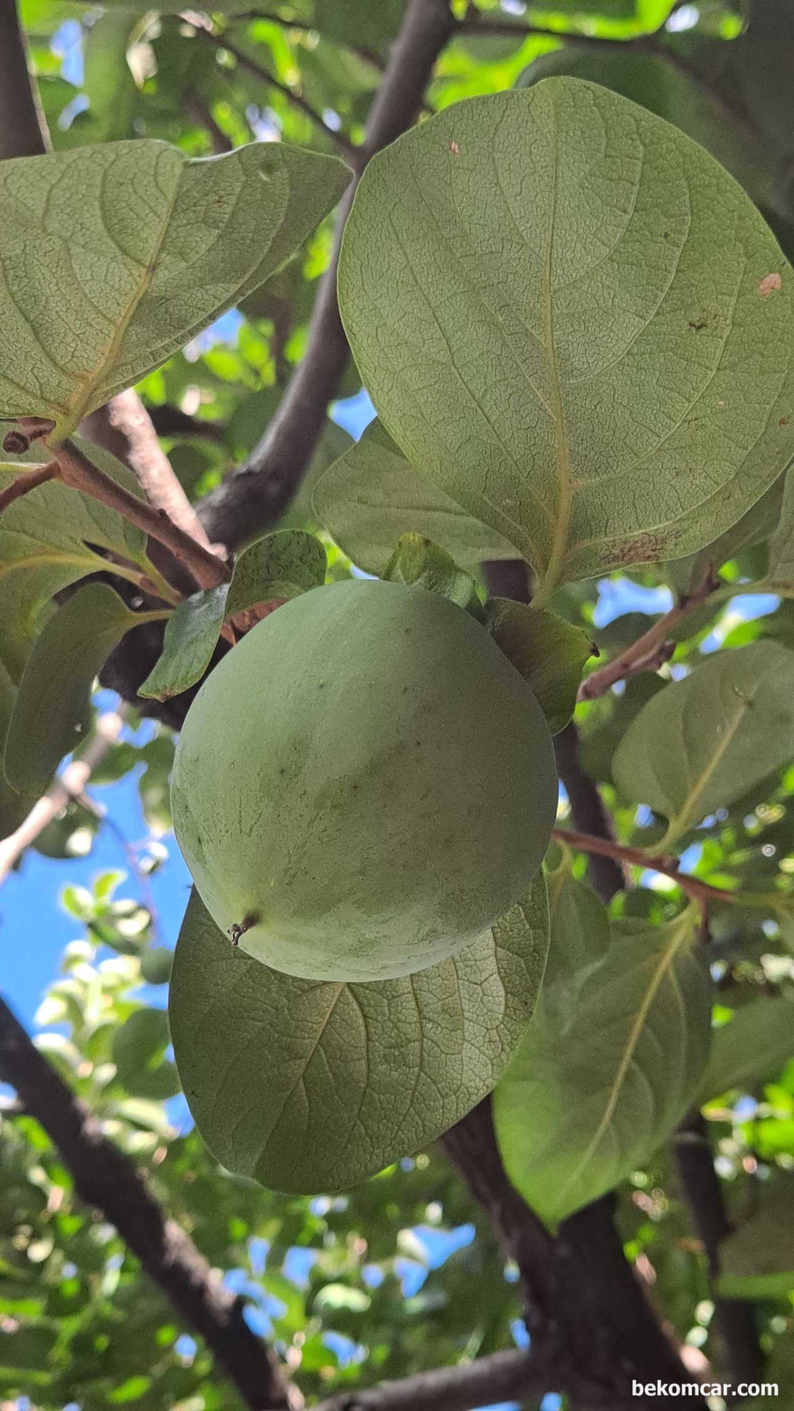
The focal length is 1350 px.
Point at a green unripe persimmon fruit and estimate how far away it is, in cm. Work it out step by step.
Pixel: (363, 783)
Edge pixels: (290, 973), (434, 594)
Span in the image = √((434 - 290)² + (973 - 594)²) = 405 px
Real span ≈ 6.2 cm
Depth = focal length · real span / span in the image = 1350 · 6.2 / 405 = 20.7 cm
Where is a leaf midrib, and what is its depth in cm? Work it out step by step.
Pixel: (557, 404)
Edge pixels: (544, 602), (553, 103)
Span in the image = √((553 - 544)² + (602 - 103)²) = 499 px
Real span ≈ 9.0 cm
Depth = focal length · real span / span in the image = 1350 · 9.0 / 499 = 24.3 cm
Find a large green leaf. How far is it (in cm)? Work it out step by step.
Pixel: (345, 1051)
Edge pixels: (184, 1085), (531, 1006)
Span in the image = √((531 - 184)² + (1085 - 1006)²) = 356 px
Real span ≈ 7.1 cm
Depth = focal length · real span / span in the image = 1350 · 7.1 / 356 = 26.9 cm
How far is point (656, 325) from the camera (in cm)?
21.4
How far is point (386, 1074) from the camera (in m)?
0.269
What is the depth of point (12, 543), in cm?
27.6
